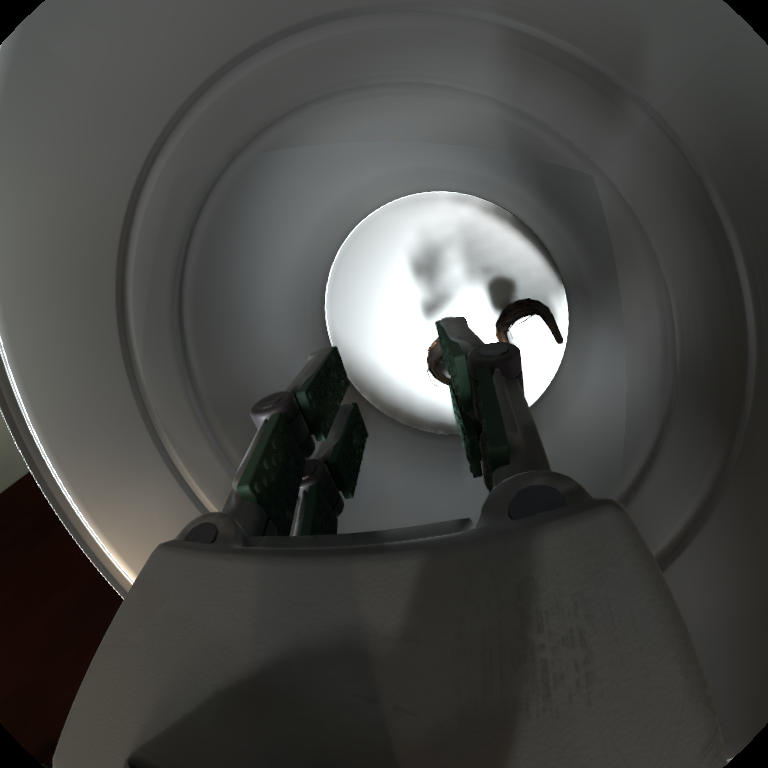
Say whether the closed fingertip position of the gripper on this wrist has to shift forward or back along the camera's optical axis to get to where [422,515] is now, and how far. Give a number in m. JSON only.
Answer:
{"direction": "forward", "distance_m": 0.072}

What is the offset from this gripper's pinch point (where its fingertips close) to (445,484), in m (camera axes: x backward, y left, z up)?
(-0.092, -0.040, -0.069)

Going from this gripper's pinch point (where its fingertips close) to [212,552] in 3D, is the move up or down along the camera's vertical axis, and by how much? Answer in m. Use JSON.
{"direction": "down", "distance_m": 0.020}

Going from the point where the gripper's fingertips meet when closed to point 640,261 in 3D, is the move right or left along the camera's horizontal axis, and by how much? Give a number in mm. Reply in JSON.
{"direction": "right", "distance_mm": 74}

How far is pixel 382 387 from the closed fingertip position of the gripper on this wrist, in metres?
0.153

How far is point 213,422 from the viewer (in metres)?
0.181

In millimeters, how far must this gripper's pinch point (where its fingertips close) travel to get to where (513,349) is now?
59

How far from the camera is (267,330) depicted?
0.217 m

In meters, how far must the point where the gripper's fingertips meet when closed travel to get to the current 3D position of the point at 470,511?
0.110

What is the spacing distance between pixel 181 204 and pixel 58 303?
0.073 meters

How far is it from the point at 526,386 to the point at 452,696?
9.36 inches

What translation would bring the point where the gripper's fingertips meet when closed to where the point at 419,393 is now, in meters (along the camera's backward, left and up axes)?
(-0.140, -0.025, -0.001)

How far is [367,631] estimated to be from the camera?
0.081 feet

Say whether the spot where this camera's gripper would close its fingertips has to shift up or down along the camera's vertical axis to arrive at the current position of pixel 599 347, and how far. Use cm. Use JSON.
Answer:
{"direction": "up", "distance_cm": 2.6}

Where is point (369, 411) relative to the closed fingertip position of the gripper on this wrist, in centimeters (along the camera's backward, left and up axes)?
(-15.7, 1.9, -1.9)

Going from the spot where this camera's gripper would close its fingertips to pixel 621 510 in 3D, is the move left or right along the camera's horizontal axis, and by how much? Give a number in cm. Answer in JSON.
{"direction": "right", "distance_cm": 2.3}

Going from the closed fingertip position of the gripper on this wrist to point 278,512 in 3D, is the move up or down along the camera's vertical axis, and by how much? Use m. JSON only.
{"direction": "down", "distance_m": 0.023}

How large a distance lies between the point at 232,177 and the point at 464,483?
9.28 inches

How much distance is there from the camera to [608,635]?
0.016m

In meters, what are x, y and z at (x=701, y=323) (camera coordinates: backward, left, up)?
(-0.046, -0.079, 0.015)
